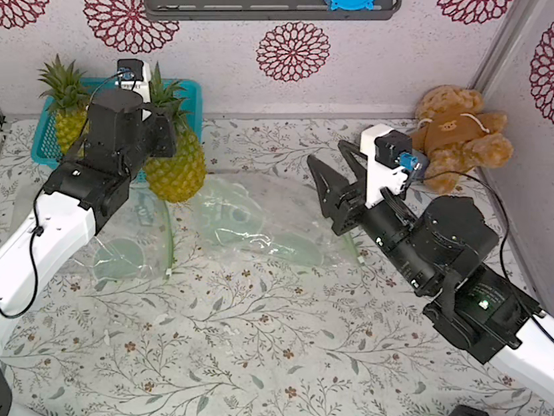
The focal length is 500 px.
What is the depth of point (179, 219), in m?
1.051
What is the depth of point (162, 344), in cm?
88.4
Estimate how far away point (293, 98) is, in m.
1.259
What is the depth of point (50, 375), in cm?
84.7
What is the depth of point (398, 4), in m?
0.926
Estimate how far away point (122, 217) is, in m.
1.052
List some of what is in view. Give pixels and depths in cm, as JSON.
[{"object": "brown teddy bear", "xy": [461, 138], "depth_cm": 107.5}]
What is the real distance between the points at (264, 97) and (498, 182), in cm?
58.6
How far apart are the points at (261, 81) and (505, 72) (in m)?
0.556
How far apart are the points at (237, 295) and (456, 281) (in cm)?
50.5
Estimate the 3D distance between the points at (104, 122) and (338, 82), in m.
0.787
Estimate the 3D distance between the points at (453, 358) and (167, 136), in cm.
63.7
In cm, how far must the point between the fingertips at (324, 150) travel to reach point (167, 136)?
22.1
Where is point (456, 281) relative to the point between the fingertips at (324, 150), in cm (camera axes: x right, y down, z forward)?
9.7, 13.7, -15.3
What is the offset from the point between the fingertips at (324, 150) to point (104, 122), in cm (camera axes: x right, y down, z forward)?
-27.4, -3.1, -7.1
